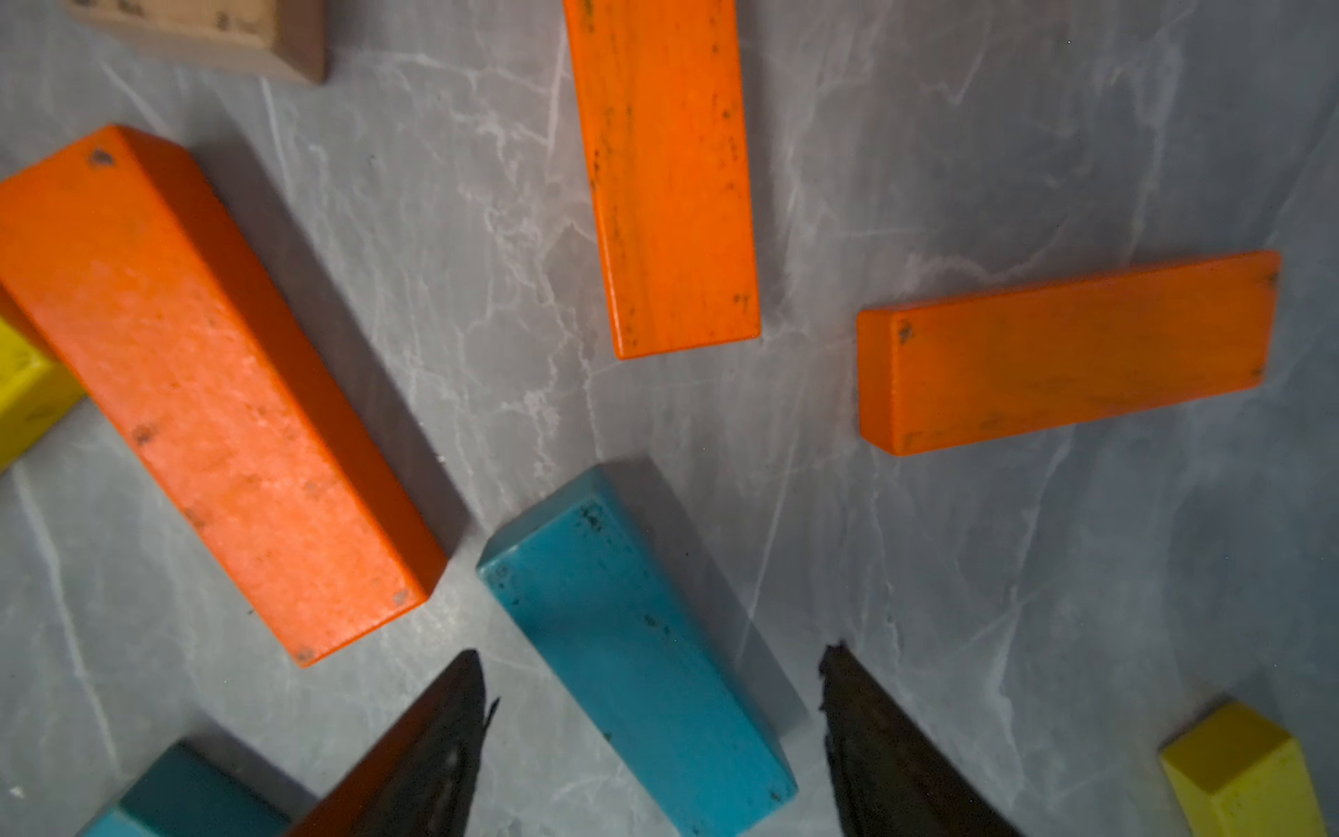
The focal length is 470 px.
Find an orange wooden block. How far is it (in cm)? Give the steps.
Pixel: (992, 364)
Opposite edges: (1060, 283), (1082, 420)
Span in pixels = sqrt((1082 - 1060)^2 + (420 - 283)^2) = 139 px
Physical span: about 2.9 cm
Depth = focal length * physical span / span in pixels = 470 * 2.9 / 139 = 9.8 cm
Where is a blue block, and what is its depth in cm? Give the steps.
Pixel: (569, 568)
Opposite edges: (581, 706), (698, 628)
Span in pixels = sqrt((698 - 581)^2 + (706 - 628)^2) = 141 px
Physical span: about 3.0 cm
Depth = focal length * physical span / span in pixels = 470 * 3.0 / 141 = 10.0 cm
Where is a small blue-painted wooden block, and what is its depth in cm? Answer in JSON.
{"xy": [183, 800], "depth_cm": 10.3}
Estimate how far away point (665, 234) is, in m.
0.085
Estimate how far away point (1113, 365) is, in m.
0.101
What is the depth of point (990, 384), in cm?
9.9
